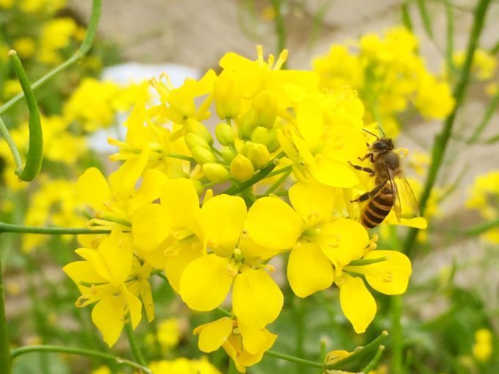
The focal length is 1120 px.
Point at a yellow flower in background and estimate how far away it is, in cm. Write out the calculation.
Location: (386, 78)
Opposite edges: (320, 56), (453, 105)
Apparent size = sqrt((453 - 320)^2 + (105 - 56)^2) = 142 px
Actual size: about 3.3 cm
Depth = focal length * actual size / apparent size = 1120 * 3.3 / 142 = 26.0 cm
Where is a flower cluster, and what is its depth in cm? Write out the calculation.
Location: (233, 204)
Opposite edges: (67, 267), (365, 150)
Apparent size = sqrt((365 - 67)^2 + (267 - 150)^2) = 320 px
Actual size: about 4.5 cm
Depth = focal length * actual size / apparent size = 1120 * 4.5 / 320 = 15.8 cm
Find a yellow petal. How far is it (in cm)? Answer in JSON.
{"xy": [223, 222], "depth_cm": 15.0}
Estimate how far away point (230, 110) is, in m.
0.163
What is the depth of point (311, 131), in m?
0.154
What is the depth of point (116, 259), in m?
0.155
